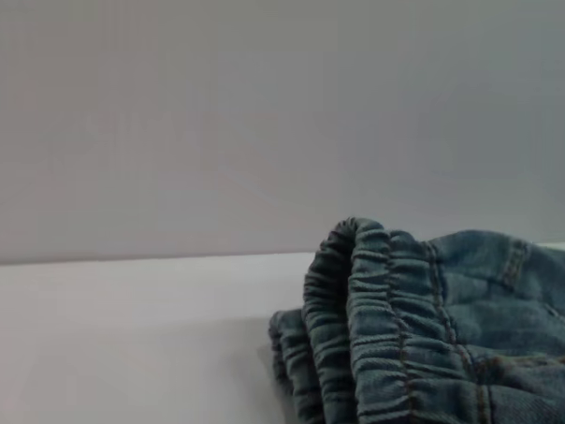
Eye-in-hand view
The camera sees the surface at column 70, row 401 at a depth of 0.265 metres.
From the viewpoint of this photo, the surface at column 44, row 388 is 0.269 metres away.
Of the surface at column 212, row 194 and the surface at column 10, row 347, the one farther from the camera is the surface at column 212, row 194.
